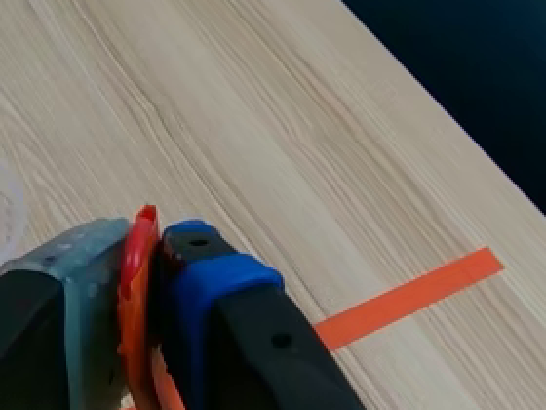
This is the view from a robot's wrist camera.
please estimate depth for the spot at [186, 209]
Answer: 49.7cm.
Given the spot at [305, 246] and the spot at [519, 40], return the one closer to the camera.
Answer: The spot at [305, 246].
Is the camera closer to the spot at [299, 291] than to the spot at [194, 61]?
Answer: Yes.
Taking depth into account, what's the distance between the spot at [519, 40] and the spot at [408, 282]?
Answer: 23.6cm.
